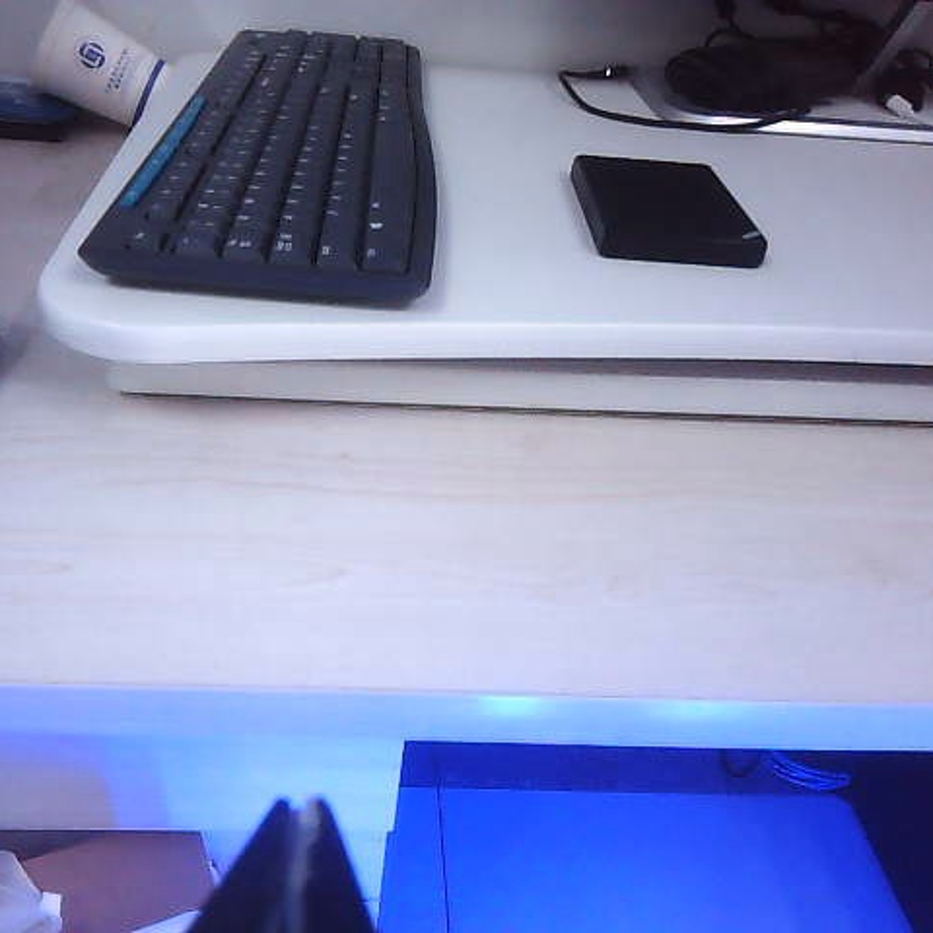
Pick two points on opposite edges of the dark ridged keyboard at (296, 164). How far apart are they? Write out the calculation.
Actual span ≈ 14.2 cm
Edges: (153, 152), (432, 176)
Span in the image = √((432 − 153)² + (176 − 152)²) = 280 px
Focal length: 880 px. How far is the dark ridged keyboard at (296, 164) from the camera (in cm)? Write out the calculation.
Distance = focal length × actual span / span in the image = 880 × 14.2 / 280 = 44.6 cm
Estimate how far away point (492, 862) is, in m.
1.024
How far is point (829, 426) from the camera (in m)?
0.427
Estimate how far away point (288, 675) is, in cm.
28.8
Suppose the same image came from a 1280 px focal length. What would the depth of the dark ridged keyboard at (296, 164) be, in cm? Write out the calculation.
Distance = focal length × actual span / span in the image = 1280 × 14.2 / 280 = 64.9 cm
